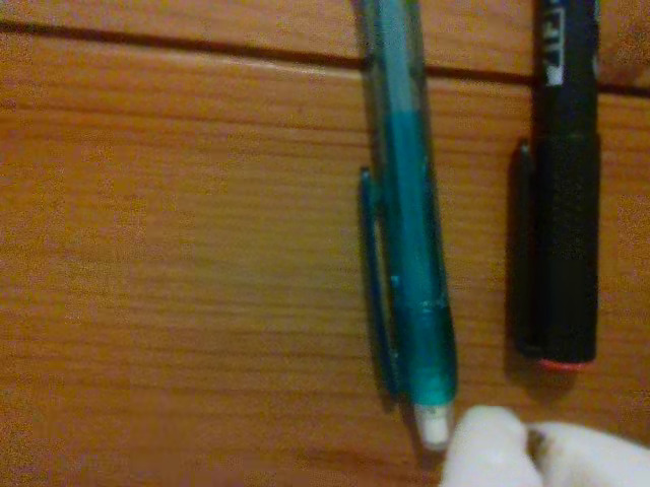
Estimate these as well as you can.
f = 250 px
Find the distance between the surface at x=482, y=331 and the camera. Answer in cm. Approximately 7.6 cm.
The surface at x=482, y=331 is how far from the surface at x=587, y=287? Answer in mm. Just about 29 mm.
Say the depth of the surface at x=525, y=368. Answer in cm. I'd say 7.8 cm.
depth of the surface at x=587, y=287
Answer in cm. I'd say 6.8 cm.
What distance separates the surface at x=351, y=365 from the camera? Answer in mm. It's roughly 76 mm from the lens.
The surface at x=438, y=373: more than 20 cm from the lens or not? no
